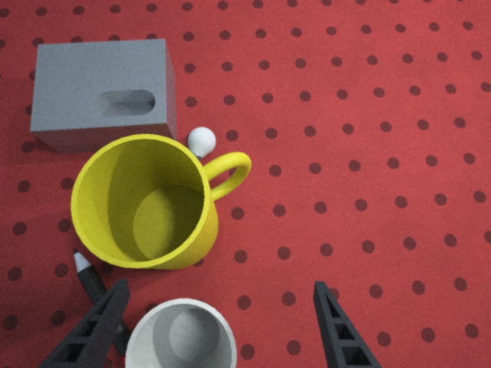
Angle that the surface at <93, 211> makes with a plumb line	0 deg
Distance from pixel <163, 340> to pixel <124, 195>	0.115 m
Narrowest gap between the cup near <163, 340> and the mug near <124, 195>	0.021 m
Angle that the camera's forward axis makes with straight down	15 deg
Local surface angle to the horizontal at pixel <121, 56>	0 deg
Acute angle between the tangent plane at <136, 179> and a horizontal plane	90 deg
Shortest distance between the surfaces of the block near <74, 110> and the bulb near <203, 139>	0.012 m
